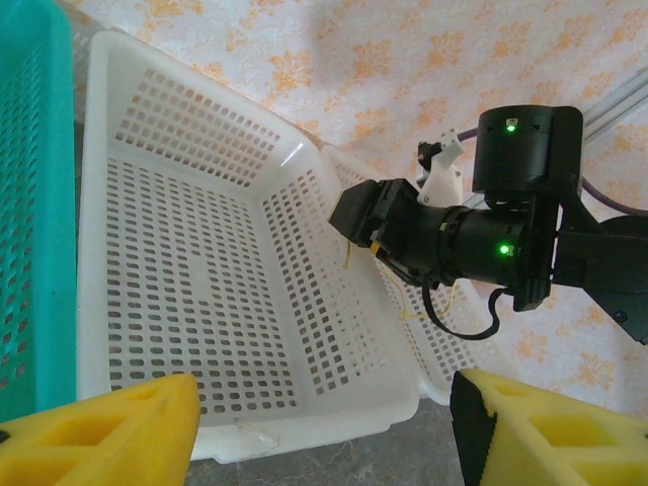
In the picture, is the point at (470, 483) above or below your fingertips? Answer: Below.
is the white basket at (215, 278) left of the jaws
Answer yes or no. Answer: Yes.
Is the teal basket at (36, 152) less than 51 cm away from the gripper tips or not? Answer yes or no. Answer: Yes.
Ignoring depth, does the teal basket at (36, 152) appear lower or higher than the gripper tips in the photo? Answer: Higher.
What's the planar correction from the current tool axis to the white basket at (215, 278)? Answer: 10.7 cm to the left and 12.9 cm down.
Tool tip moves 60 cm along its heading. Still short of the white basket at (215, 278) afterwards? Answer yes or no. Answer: No.
